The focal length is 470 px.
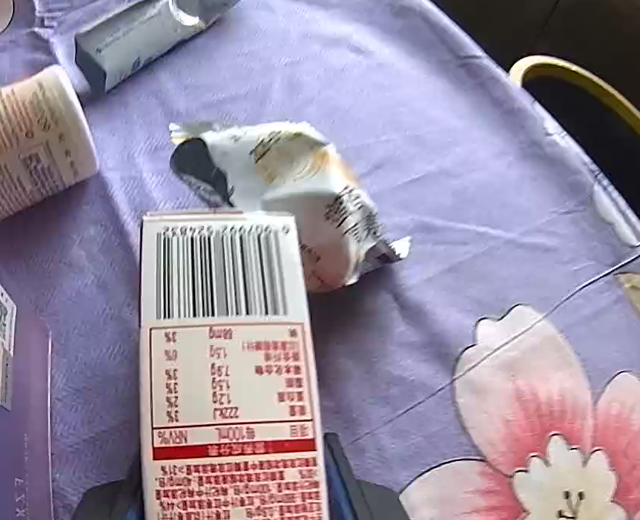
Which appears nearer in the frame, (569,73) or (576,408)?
(576,408)

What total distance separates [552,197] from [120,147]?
204mm

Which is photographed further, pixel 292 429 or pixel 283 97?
pixel 283 97

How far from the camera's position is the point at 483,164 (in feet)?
0.717

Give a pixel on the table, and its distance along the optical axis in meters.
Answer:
(512, 153), 0.228 meters

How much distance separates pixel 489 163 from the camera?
0.721 feet

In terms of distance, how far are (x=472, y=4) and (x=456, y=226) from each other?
629mm

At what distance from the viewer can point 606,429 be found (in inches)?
6.50

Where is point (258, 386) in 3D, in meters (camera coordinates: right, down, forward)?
(-0.012, 0.025, 0.091)

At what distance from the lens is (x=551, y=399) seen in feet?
0.543

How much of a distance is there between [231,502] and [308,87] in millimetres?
192

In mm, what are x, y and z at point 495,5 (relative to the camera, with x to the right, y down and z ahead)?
(284, -398, 623)

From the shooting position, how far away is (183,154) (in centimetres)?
13.6

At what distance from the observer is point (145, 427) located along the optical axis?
82 millimetres

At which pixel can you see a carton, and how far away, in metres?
(235,429), 0.086 metres

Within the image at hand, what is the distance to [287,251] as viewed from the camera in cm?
10.6

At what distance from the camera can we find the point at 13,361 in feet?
0.334

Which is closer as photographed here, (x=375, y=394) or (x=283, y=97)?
(x=375, y=394)

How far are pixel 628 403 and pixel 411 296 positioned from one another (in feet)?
0.384
